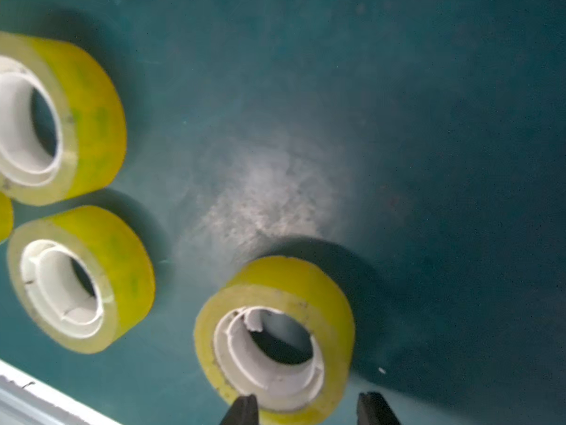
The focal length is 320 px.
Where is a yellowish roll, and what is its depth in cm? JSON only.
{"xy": [280, 285], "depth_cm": 8.6}
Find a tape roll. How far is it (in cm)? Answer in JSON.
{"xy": [8, 68], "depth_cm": 9.2}
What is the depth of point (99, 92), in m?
0.096
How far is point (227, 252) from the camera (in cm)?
10.8
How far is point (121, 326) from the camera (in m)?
0.112
